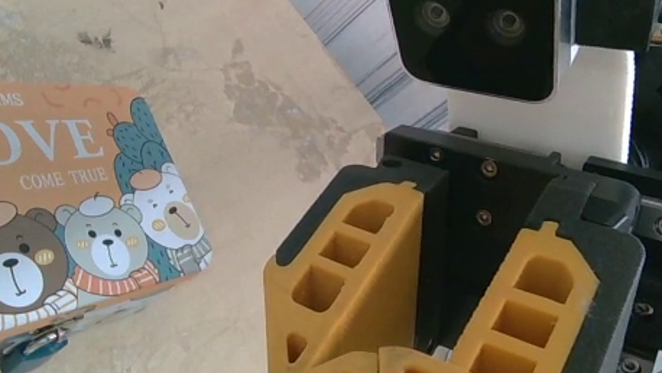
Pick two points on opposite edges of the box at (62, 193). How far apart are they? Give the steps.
Real size ≈ 14.1 cm
Endpoints: (62, 84), (62, 339)
Apparent size = 339 − 84 = 255 px
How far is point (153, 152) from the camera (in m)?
0.35
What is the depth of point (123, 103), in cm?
35.1
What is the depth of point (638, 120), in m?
0.19
